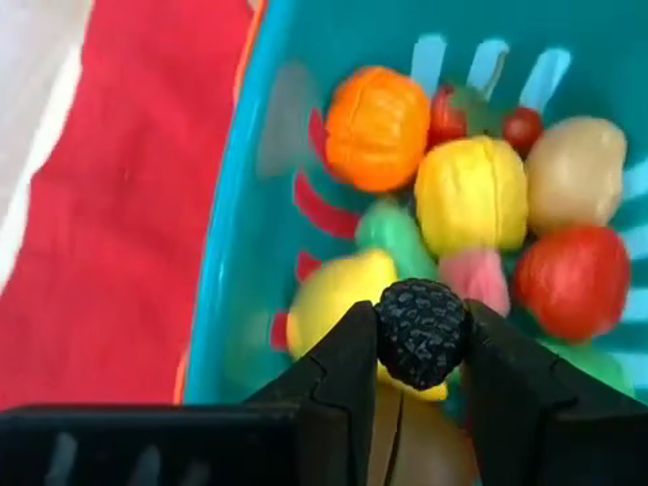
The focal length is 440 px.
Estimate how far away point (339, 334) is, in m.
0.083
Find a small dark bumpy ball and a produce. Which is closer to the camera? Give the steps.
Small dark bumpy ball: pixel (421, 309), depth ≈ 9.6 cm
Produce: pixel (377, 127), depth ≈ 16.6 cm
Compare the depths: 9.6 < 16.6
Answer: small dark bumpy ball
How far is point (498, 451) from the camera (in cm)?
7.6
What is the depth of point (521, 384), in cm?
6.6
